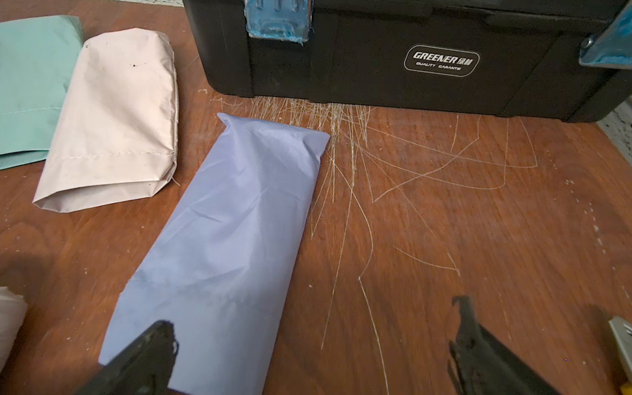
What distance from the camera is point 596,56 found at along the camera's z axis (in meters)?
0.213

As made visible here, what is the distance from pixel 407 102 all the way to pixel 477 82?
0.192 ft

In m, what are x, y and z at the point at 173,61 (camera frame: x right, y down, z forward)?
(-0.133, -0.118, 0.259)

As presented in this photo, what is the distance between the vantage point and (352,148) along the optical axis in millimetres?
235

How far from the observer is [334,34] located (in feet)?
0.667

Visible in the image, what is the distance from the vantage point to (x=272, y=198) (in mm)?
190

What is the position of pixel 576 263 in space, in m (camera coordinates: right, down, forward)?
(0.178, 0.041, 0.196)

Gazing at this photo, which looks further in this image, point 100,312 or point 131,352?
point 100,312

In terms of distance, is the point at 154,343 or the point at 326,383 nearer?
the point at 154,343

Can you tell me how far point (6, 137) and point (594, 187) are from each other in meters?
0.459

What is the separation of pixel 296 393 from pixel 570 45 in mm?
295

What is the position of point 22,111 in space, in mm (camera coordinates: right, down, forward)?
(-229, -63, 220)

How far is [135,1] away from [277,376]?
41.8 centimetres

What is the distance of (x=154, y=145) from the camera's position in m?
0.206

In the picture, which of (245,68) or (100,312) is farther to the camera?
(245,68)

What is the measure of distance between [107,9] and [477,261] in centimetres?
45.4

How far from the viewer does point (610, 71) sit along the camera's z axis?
0.769 ft

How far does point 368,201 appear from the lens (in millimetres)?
209

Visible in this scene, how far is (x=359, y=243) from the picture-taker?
0.190 meters

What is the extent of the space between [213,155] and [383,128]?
0.475ft

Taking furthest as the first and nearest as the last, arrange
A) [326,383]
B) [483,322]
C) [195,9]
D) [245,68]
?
[245,68] > [195,9] > [483,322] > [326,383]

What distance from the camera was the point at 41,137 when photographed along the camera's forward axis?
8.28 inches

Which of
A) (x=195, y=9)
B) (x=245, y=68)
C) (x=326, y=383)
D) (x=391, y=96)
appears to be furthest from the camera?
(x=391, y=96)
